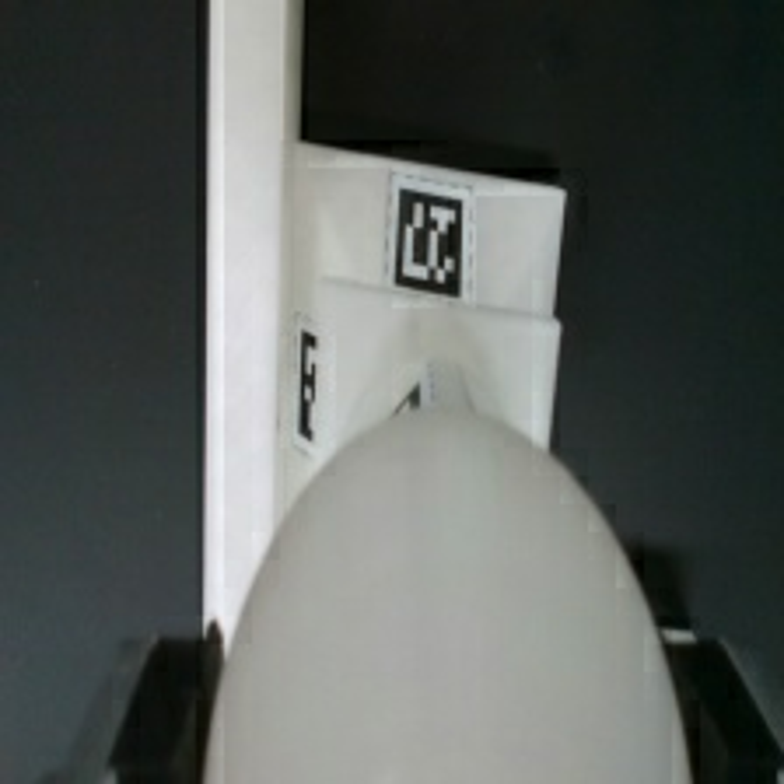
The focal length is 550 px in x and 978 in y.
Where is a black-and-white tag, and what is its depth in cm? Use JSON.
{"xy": [432, 225], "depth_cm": 17.0}
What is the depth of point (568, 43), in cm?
17.7
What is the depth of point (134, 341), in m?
0.19
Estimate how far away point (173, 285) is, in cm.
18.7
